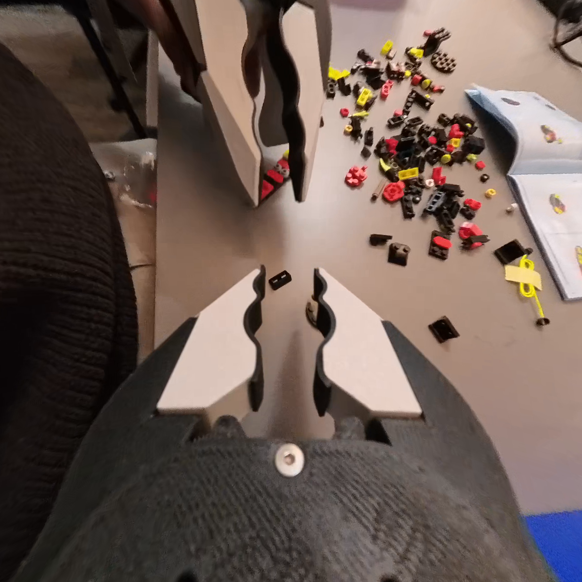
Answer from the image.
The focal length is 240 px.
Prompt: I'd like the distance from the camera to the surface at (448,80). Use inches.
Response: 11.5 in

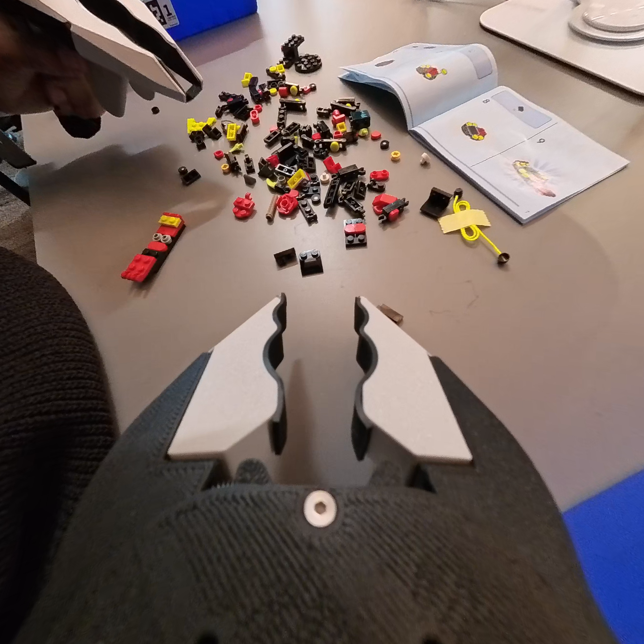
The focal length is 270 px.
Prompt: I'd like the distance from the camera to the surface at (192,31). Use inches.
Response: 14.7 in

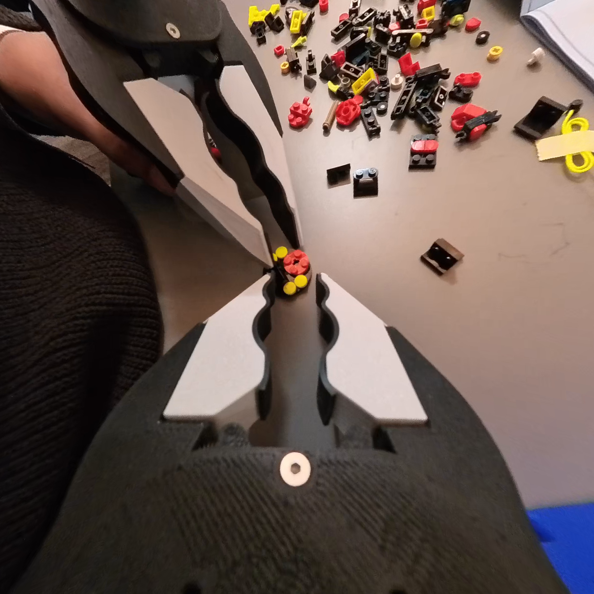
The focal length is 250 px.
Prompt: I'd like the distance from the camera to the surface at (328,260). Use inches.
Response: 6.3 in

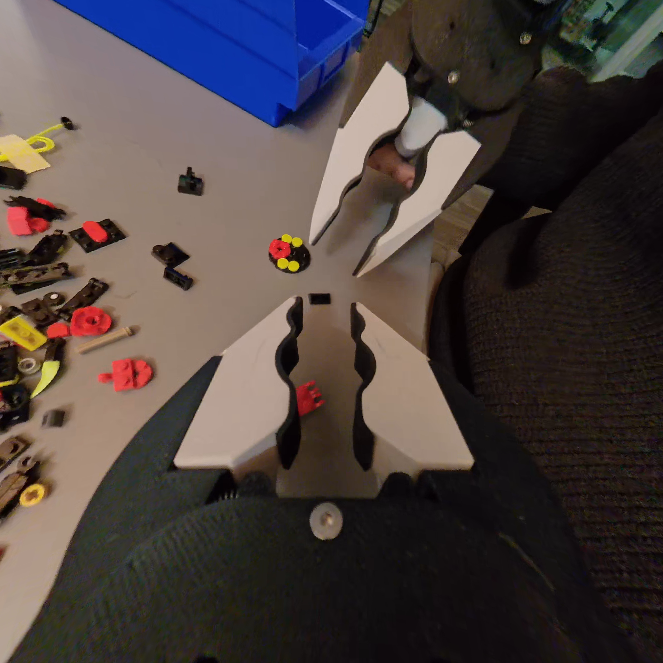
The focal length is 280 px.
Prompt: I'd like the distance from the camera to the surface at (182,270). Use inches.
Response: 7.3 in

